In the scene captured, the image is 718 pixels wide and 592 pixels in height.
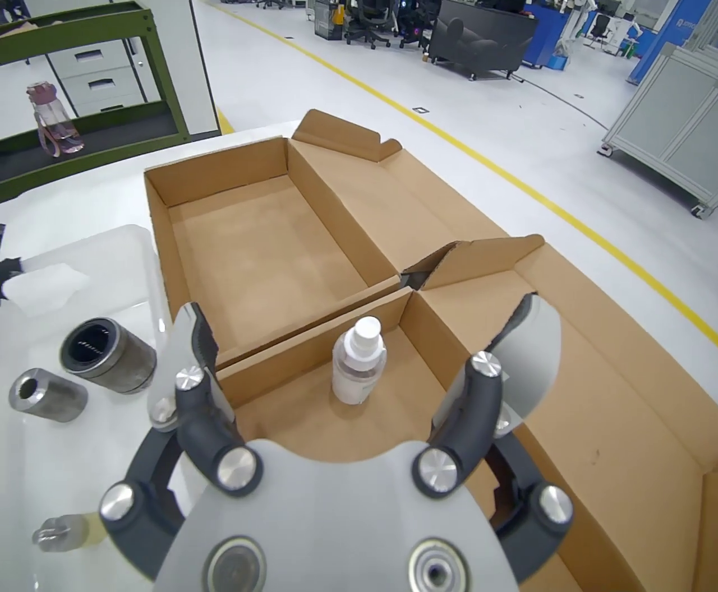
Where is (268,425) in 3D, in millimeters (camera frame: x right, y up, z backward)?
(-77, -132, -250)

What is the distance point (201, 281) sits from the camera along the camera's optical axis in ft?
1.106

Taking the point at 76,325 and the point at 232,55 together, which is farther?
the point at 232,55

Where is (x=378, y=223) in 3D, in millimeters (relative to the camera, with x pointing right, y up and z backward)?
(36, 77, -330)

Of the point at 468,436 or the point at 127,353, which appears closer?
the point at 468,436

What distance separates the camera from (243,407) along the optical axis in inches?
10.15

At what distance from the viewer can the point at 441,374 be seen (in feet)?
0.895

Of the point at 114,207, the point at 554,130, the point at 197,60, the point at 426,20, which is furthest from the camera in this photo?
the point at 426,20

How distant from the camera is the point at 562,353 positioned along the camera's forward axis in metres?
0.280

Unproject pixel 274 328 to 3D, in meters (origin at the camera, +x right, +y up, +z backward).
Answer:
(-0.086, -0.049, -0.306)

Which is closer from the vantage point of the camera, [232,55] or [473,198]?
[473,198]

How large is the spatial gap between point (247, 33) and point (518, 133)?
11.754 feet

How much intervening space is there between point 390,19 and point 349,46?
0.760 m

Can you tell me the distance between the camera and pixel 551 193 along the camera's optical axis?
163.5cm

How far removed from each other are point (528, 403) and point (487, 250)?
0.243m

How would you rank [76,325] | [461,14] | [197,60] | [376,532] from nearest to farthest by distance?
[376,532] < [76,325] < [197,60] < [461,14]

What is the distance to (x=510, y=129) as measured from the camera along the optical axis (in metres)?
2.150

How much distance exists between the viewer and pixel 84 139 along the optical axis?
0.849m

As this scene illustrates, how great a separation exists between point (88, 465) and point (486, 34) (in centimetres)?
395.7

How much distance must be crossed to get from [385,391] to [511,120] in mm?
2918

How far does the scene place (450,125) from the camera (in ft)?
6.751

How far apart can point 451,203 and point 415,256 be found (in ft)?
0.725

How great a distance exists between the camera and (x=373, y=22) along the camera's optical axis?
309.7 centimetres
